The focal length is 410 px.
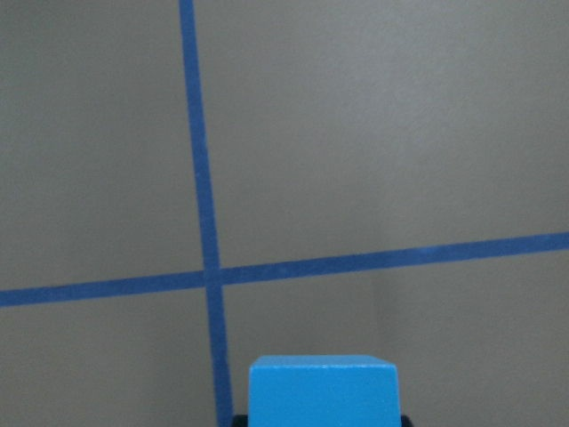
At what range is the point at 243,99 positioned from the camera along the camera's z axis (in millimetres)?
263

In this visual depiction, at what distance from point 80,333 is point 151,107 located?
0.480 feet

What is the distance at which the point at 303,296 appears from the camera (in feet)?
0.78

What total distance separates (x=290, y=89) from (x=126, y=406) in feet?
0.70

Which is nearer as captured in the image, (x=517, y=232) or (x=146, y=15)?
(x=517, y=232)

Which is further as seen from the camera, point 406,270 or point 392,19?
point 392,19

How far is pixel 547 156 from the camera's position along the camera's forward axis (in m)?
0.24

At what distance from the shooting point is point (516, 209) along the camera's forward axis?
0.24m

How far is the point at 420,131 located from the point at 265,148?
3.76 inches

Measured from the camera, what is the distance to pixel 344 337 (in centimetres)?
23.1

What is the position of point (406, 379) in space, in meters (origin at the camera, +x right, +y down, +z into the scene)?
(0.067, 0.092, 0.225)

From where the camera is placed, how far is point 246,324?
0.776ft

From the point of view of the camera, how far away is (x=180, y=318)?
24.0 cm

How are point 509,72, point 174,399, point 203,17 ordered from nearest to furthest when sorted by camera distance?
point 174,399 < point 509,72 < point 203,17

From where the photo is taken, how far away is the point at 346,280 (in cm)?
23.7

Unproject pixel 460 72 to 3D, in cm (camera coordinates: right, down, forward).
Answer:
(11.0, -8.8, 25.7)

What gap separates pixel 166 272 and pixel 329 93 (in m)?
0.15

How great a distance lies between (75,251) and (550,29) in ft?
1.08

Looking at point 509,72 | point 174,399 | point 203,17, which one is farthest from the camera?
point 203,17

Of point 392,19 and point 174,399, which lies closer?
point 174,399

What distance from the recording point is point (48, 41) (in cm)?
28.1

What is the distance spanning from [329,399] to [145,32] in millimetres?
257

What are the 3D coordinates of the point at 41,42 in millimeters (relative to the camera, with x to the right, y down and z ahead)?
(-168, -117, 281)
